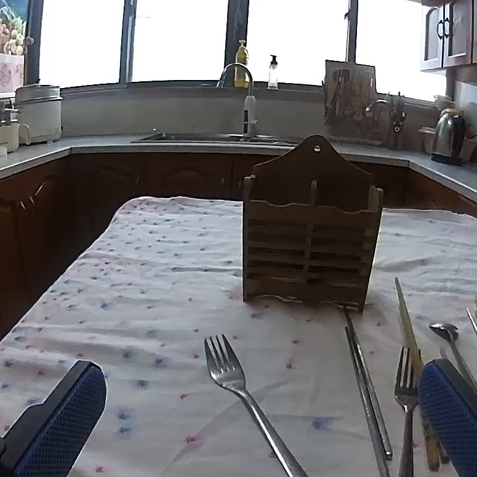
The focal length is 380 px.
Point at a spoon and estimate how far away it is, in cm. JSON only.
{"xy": [447, 331], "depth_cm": 36.8}
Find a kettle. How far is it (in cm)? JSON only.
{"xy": [450, 128], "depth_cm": 141.5}
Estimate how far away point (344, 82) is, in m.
1.668
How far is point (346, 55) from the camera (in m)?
1.925
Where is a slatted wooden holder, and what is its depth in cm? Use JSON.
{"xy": [311, 206], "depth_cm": 38.0}
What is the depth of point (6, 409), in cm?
22.8
